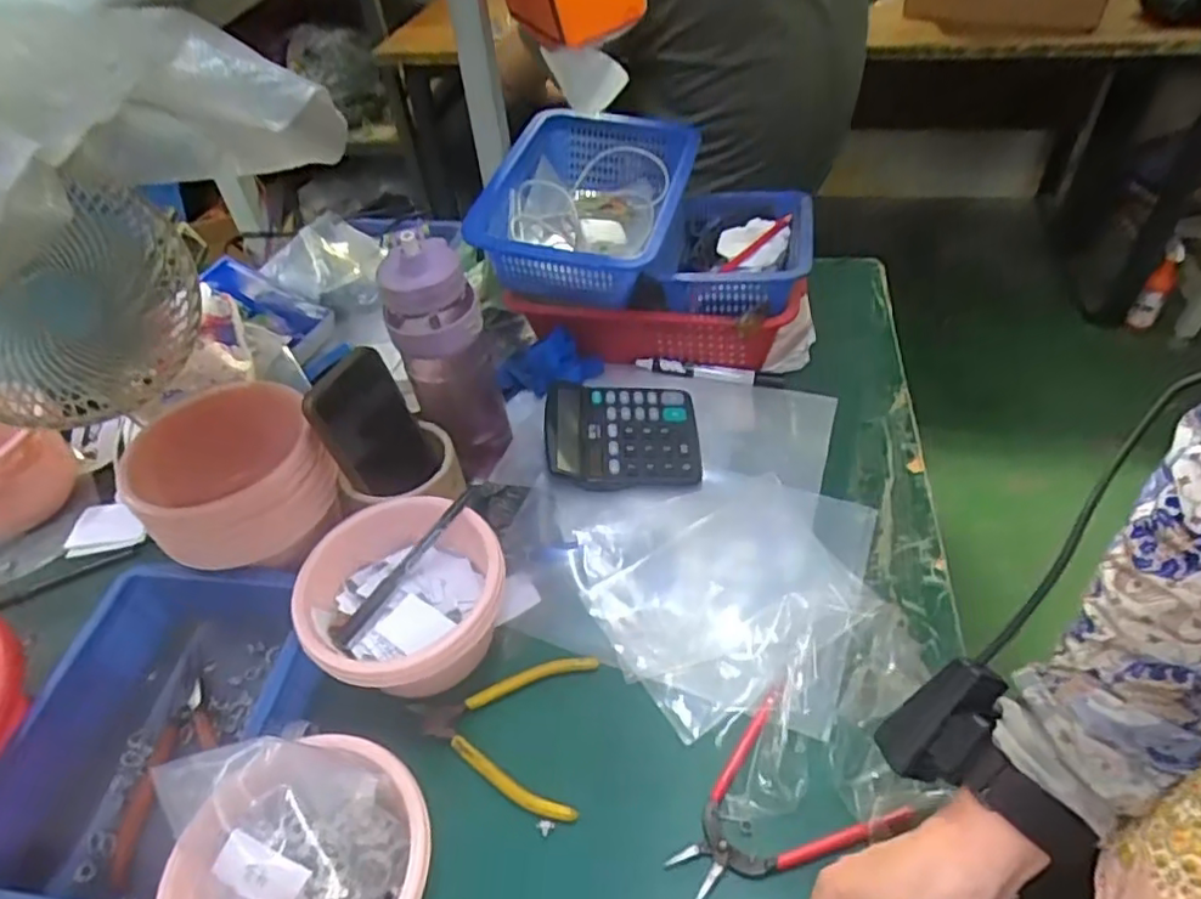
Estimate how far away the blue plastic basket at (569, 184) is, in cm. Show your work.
Edge pixels: (469, 209), (679, 207)
Physical span parallel to the image plane ≈ 23.3 cm
Span in the image = √((679 - 469)² + (209 - 207)²) = 210 px
Focal length ≈ 730 px
Distance = focal length × physical span / span in the image = 730 × 23.3 / 210 = 81.0 cm
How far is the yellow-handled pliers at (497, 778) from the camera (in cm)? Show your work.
Edge pixels: (409, 707), (577, 819)
Physical span parallel to the image plane ≈ 15.2 cm
Span in the image = √((577 - 409)² + (819 - 707)²) = 202 px
Distance = focal length × physical span / span in the image = 730 × 15.2 / 202 = 54.9 cm
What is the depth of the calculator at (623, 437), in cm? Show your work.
Edge pixels: (544, 437), (699, 437)
Physical span parallel to the image plane ≈ 15.1 cm
Span in the image = 699 - 544 = 155 px
Distance = focal length × physical span / span in the image = 730 × 15.1 / 155 = 71.1 cm
